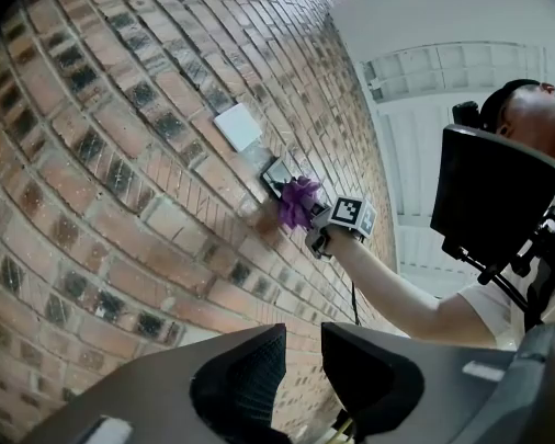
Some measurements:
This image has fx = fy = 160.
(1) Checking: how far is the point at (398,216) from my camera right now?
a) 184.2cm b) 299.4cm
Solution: a
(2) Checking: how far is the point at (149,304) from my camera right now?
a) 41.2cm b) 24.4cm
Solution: b
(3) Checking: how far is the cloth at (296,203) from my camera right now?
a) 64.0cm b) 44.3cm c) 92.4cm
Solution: b
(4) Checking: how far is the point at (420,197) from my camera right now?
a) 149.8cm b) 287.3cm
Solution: a
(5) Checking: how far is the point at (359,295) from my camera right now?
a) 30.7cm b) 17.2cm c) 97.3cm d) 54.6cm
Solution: c
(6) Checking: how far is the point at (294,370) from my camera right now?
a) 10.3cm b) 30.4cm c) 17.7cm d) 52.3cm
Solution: d
